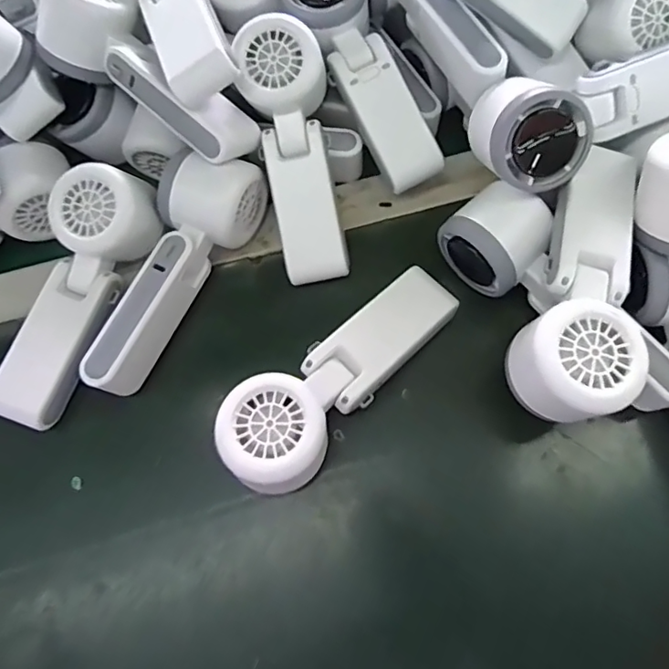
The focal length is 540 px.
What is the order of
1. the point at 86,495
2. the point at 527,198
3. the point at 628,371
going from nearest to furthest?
the point at 628,371 → the point at 527,198 → the point at 86,495

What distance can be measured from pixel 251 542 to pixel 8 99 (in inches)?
13.36

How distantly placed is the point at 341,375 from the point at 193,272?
12.0 centimetres

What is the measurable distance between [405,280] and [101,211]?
0.19 metres

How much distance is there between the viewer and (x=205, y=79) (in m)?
0.31

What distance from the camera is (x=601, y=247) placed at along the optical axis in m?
0.29

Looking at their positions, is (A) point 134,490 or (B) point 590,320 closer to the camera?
(B) point 590,320

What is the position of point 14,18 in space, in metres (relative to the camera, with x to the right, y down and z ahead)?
(-0.221, -0.219, 0.368)

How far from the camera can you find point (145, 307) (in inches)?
12.98

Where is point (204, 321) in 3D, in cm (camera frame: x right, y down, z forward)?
(-8.6, -1.0, 37.1)

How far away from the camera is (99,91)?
14.64 inches

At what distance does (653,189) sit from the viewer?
0.28 meters

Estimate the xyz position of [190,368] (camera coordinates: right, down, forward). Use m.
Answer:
(-0.095, 0.021, 0.371)

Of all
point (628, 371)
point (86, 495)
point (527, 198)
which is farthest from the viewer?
point (86, 495)

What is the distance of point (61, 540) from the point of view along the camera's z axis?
0.34 metres

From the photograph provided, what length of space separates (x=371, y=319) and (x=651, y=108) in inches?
8.27

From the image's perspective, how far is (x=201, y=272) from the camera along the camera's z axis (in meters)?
0.36

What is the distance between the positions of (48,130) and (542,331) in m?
0.35

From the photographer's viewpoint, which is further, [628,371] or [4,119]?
[4,119]

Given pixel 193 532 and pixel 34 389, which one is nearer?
pixel 34 389

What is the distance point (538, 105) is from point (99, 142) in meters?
0.29

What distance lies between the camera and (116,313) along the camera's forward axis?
33.1 cm

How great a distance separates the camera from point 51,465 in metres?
0.34
